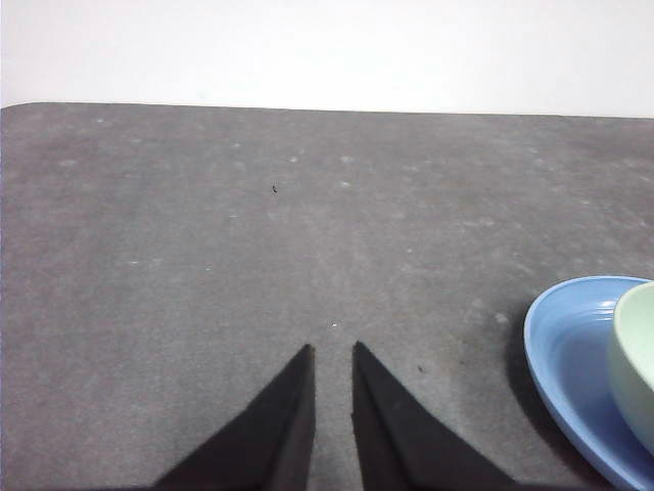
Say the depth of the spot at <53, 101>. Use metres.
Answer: 0.654
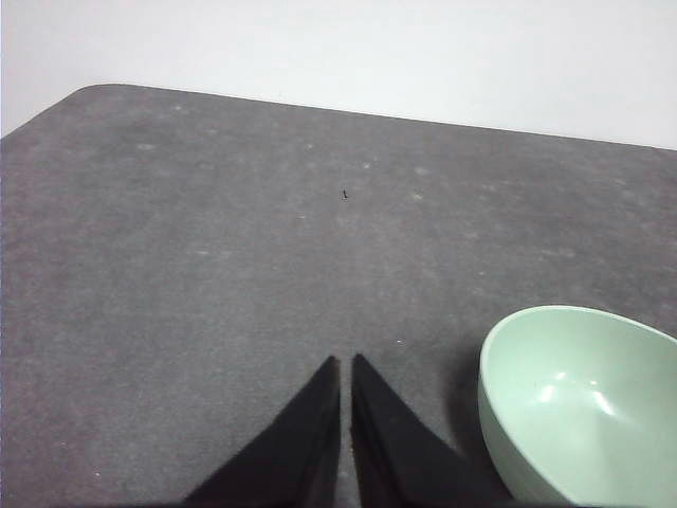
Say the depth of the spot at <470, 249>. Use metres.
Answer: 0.423
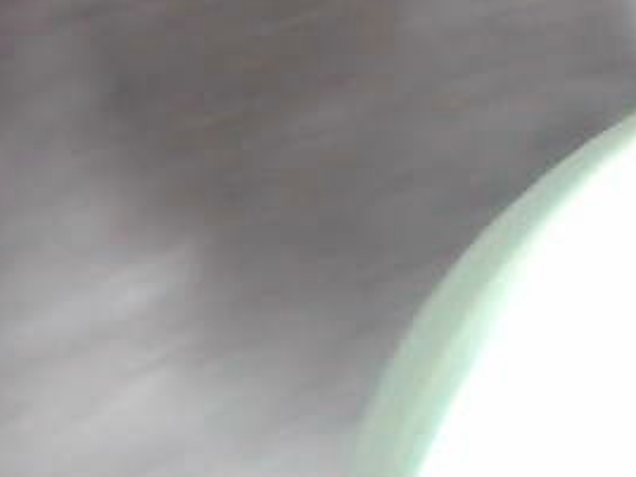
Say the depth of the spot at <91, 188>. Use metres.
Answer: 0.224
